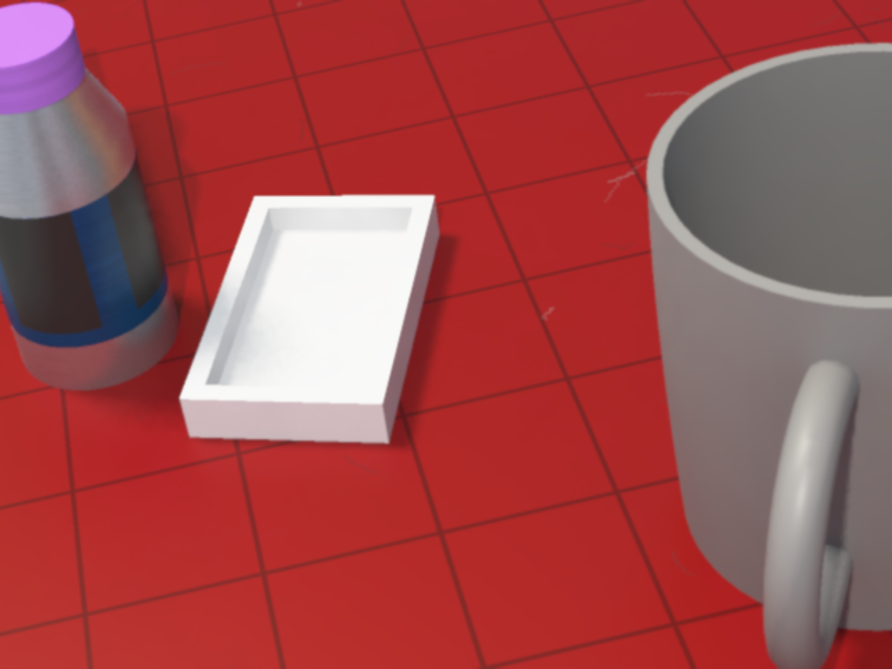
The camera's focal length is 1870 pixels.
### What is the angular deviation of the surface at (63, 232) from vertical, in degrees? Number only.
0

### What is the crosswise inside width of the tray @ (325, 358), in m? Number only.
0.041

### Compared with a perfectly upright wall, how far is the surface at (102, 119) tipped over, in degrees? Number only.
25

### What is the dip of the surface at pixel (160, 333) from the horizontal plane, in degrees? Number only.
90

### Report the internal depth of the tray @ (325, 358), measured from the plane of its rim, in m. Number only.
0.008

